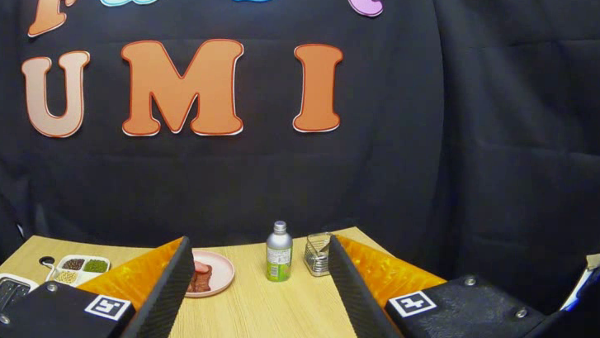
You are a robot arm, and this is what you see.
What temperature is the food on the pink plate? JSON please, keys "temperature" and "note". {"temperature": null, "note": "can't tell from a photo"}
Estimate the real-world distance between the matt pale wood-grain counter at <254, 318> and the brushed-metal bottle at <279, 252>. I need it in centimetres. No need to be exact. 18cm
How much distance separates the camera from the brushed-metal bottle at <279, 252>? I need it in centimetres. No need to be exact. 58cm
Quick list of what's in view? gripper jaws, table, bottle, wire basket, plate of food, divided tray, wall letters, black curtain
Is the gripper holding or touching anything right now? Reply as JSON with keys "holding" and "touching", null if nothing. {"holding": null, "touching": null}
